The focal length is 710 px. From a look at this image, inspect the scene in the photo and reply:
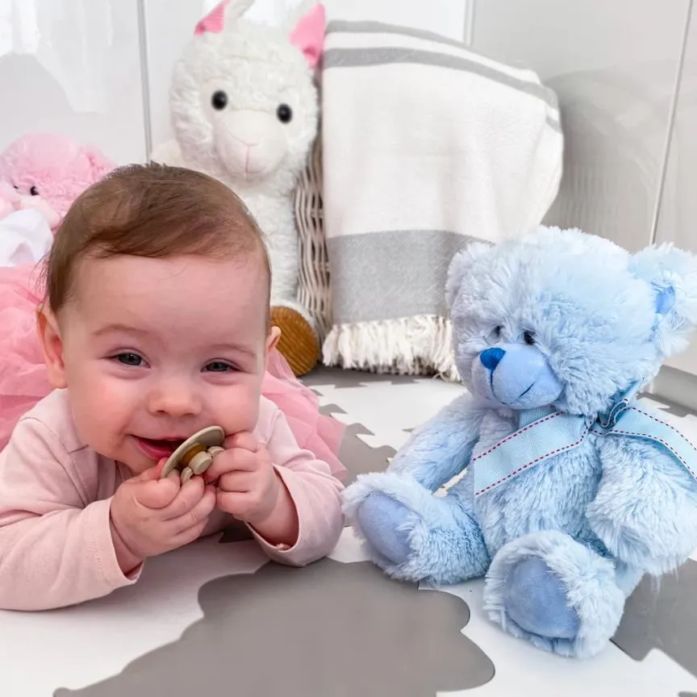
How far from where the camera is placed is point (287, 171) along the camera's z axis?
45.9 inches

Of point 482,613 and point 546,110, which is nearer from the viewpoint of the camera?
point 482,613

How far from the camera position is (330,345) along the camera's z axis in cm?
117

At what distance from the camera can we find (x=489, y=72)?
1196mm

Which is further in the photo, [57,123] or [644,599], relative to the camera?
[57,123]

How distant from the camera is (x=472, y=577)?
22.6 inches

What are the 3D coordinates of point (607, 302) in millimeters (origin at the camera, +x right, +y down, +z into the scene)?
(183, -32, 504)

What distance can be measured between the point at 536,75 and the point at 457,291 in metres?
0.87

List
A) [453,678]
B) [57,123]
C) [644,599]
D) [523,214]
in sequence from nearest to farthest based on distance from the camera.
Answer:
1. [453,678]
2. [644,599]
3. [523,214]
4. [57,123]

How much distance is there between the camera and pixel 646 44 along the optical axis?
1.13m

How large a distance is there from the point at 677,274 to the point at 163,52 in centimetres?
130

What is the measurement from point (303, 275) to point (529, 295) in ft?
2.46

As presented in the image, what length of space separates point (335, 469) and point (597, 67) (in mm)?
913

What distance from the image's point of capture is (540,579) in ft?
1.55

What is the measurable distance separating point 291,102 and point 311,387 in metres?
0.45

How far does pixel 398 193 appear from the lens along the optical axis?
1.17m

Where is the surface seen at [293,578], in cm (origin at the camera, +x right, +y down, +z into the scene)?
(-4, 19, 58)

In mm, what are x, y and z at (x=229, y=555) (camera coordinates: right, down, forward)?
(-102, 177, 611)

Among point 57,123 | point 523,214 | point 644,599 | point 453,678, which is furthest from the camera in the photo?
point 57,123

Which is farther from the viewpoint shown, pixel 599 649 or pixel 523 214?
pixel 523 214

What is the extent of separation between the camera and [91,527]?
1.62 feet

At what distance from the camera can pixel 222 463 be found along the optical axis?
19.8 inches

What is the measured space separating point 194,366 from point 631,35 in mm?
1016
